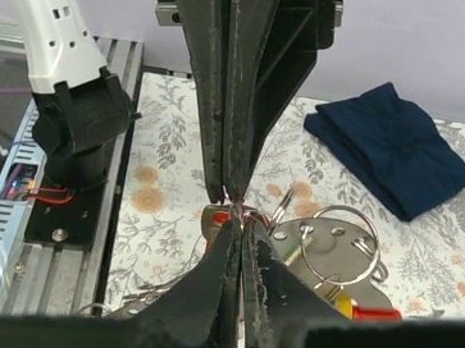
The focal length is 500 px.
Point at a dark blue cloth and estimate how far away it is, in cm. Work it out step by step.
Pixel: (379, 136)
Edges: (345, 101), (446, 199)
Span in pixels = sqrt((446 - 345)^2 + (199 - 101)^2) = 141 px
True span: about 20.8 cm
Distance from the camera = focal length * true span / span in pixels = 500 * 20.8 / 141 = 73.8 cm
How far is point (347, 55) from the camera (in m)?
0.837
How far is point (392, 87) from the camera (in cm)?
78.6
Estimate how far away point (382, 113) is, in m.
0.756
